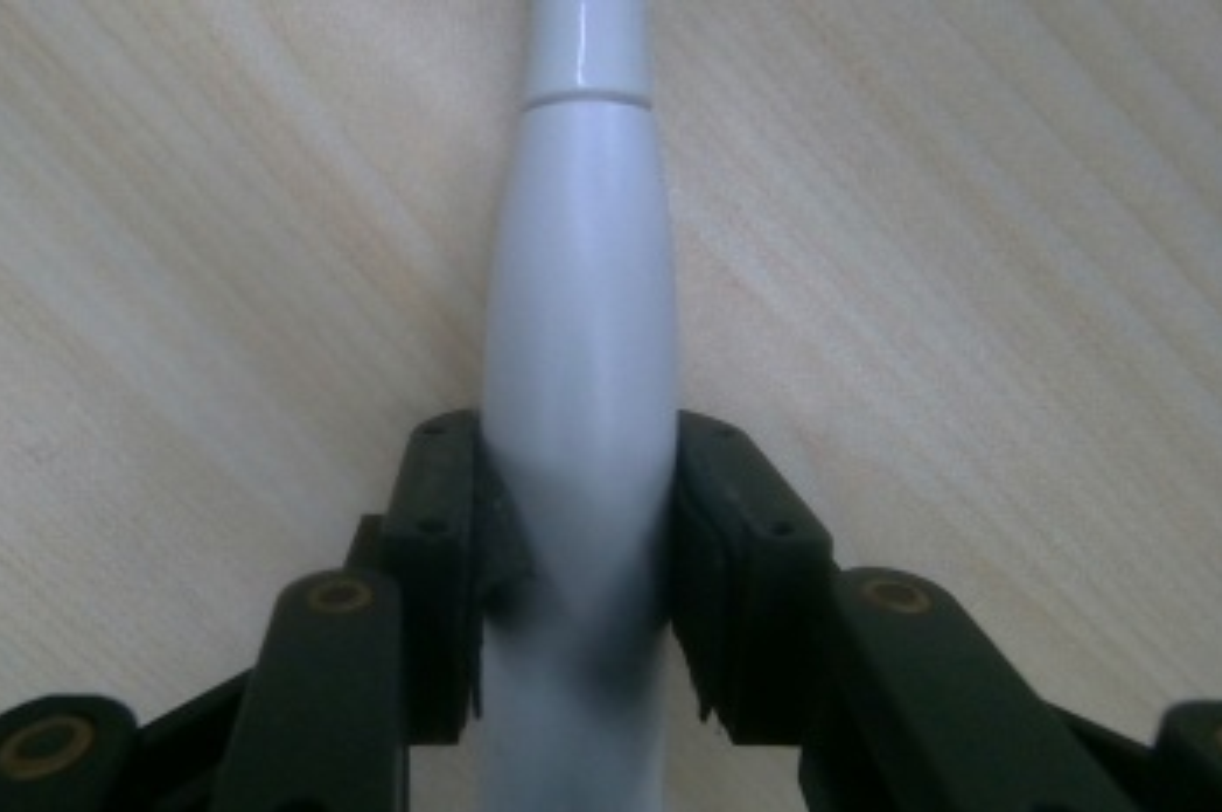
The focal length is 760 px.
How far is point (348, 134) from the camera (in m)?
0.106
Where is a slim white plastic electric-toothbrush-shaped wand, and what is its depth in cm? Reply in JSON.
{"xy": [582, 351], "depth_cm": 8.1}
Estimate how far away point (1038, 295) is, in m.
0.109
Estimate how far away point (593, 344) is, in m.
0.081
